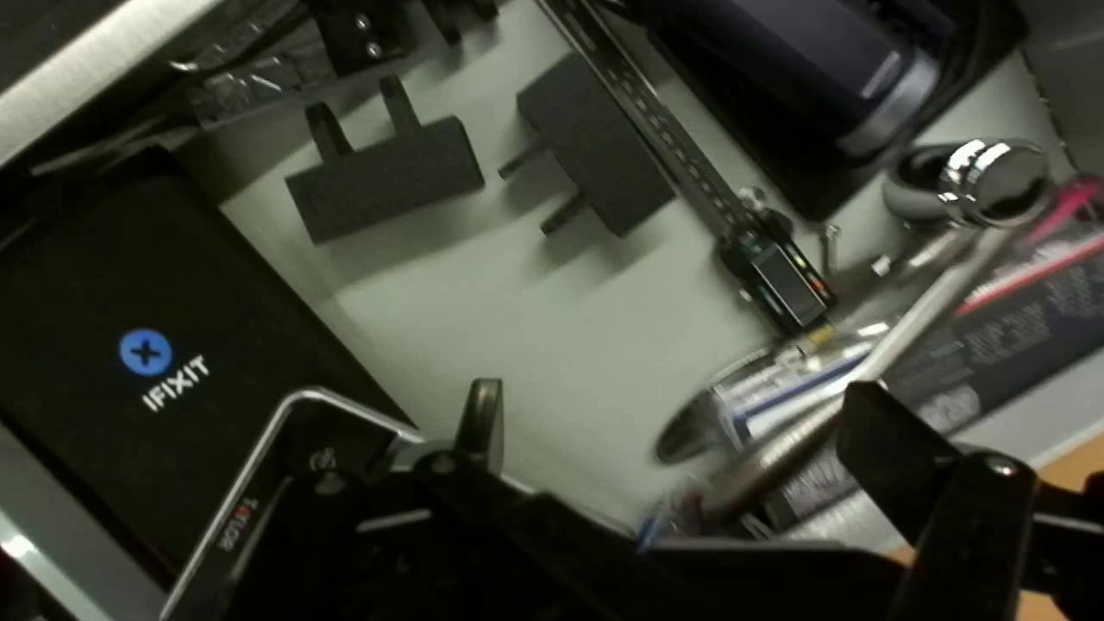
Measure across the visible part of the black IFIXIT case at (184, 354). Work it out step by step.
Real size ≈ 13.0 cm
Opposite edges: (65, 466), (273, 272)
Size in the image = sqrt((273 - 65)^2 + (466 - 272)^2) = 284 px
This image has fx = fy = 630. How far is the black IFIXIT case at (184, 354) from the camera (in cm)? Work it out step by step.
Distance from the camera = focal length * real size / size in the image = 630 * 13.0 / 284 = 28.8 cm
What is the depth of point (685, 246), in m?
0.315
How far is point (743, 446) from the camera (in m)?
0.300
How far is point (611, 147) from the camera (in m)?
0.266
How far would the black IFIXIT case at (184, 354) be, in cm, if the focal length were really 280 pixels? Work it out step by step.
Distance from the camera = focal length * real size / size in the image = 280 * 13.0 / 284 = 12.8 cm
